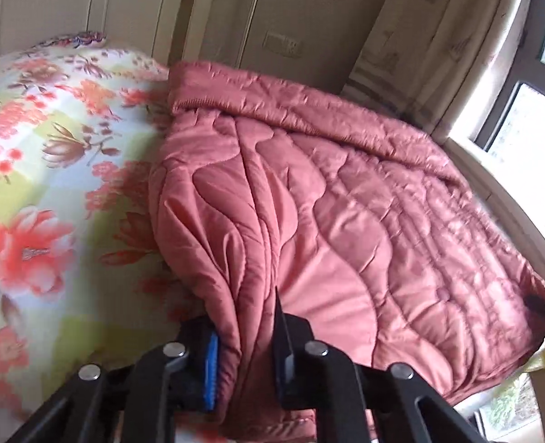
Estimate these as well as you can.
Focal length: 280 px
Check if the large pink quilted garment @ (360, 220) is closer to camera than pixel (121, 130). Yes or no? yes
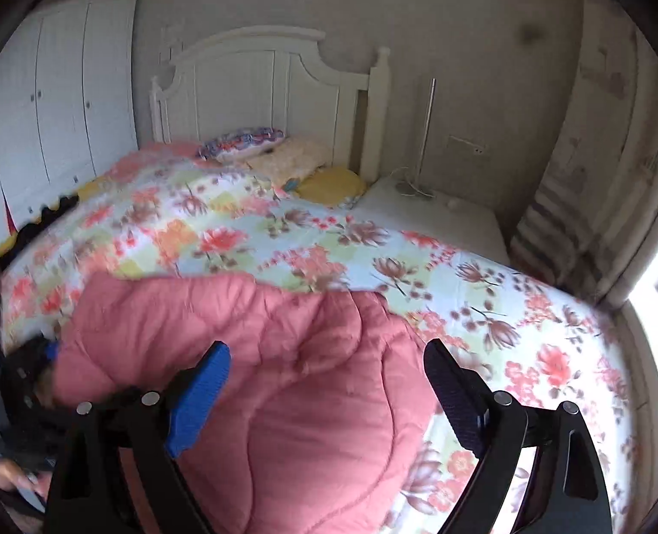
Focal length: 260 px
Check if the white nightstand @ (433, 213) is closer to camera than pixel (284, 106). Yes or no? yes
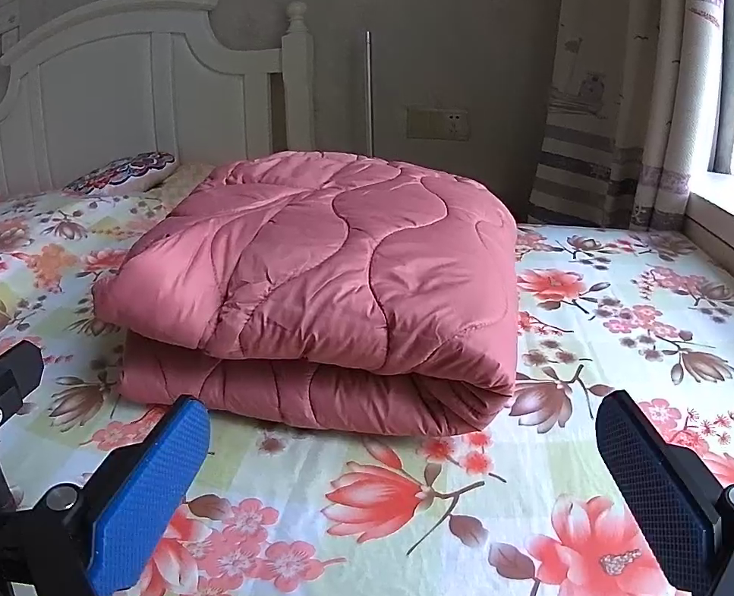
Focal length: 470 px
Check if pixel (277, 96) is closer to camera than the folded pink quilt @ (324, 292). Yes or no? no
